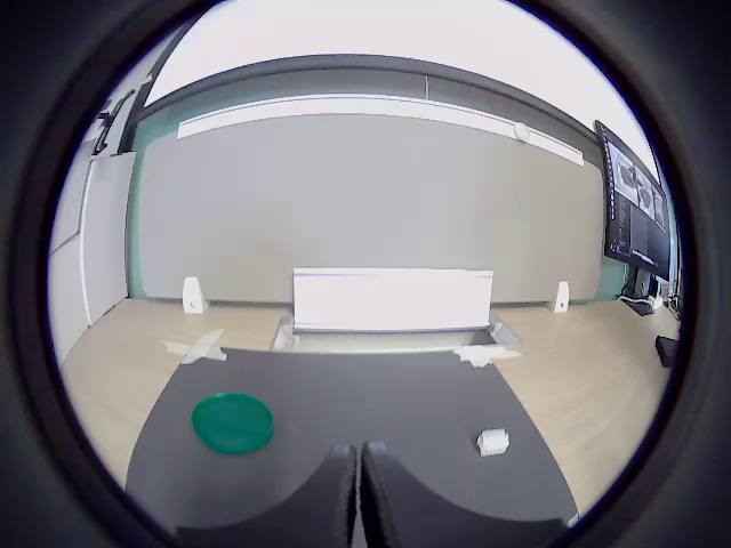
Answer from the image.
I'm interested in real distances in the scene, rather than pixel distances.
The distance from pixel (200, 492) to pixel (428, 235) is 47 centimetres.
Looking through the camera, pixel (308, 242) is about 47 centimetres away.
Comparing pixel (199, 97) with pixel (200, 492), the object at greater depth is pixel (199, 97).
